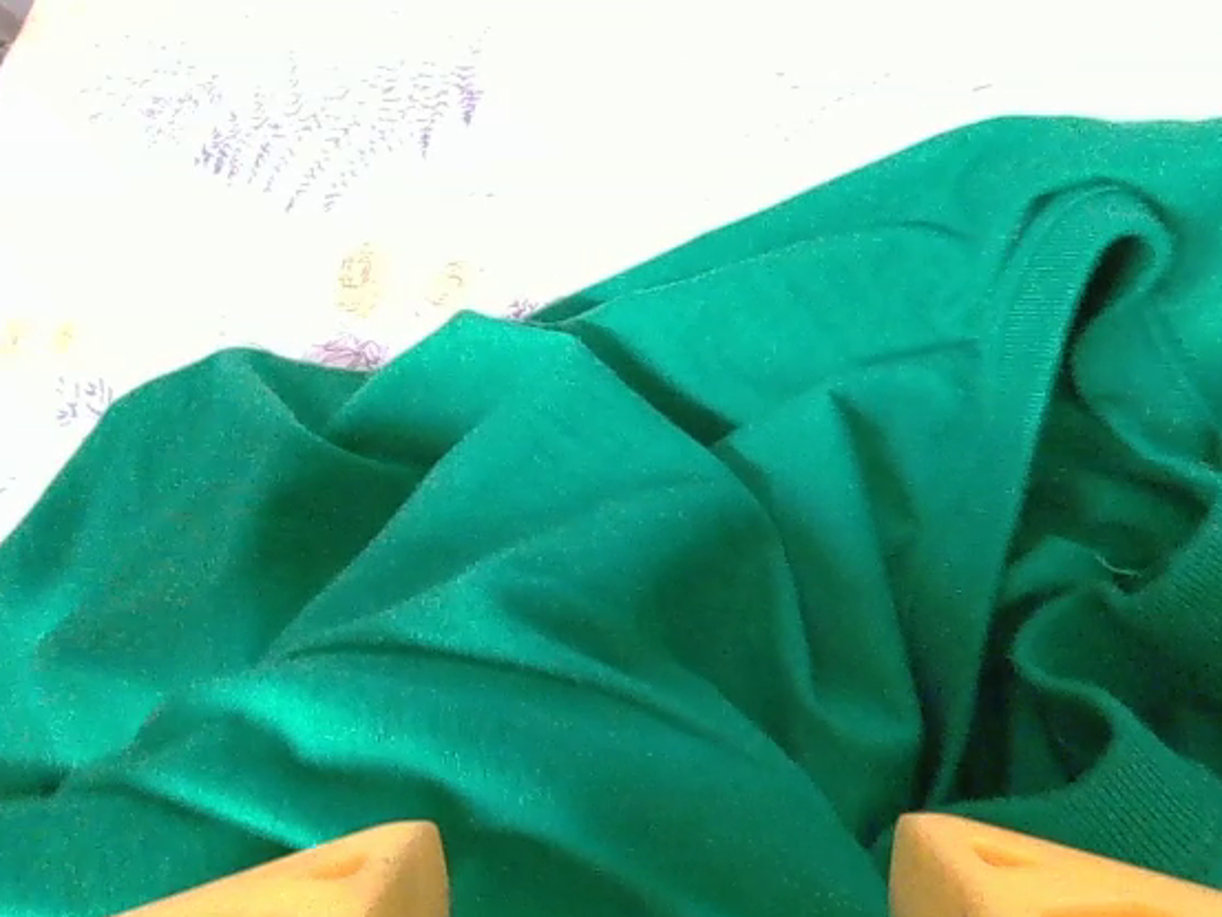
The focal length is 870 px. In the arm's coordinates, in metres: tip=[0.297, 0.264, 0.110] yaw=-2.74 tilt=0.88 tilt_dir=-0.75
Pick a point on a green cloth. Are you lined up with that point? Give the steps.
Green cloth: at (933, 487)
Where the gripper would land if lowered straight down: (755, 853)
Error right in the picture ≈ 0.023 m
Error up in the picture ≈ 0.065 m
Picture right, in the arm's axes = (cos(yaw), sin(yaw)) = (cos(-2.74), sin(-2.74)) = (-0.920, -0.391)
Picture up, in the arm's axes = (-sin(yaw), cos(yaw)) = (0.391, -0.920)
Move = error right · picture right + error up · picture up = 0.023 · (-0.920, -0.391) + 0.065 · (0.391, -0.920) = (0.004, -0.069) m
Target = tip + move = (0.297, 0.264) + (0.004, -0.069) = (0.301, 0.195) m
Length of the move = √(0.004² + (-0.069)²) = 0.069 m
Lined up (within 0.02 m)? 0.069 ≥ 0.02, so no
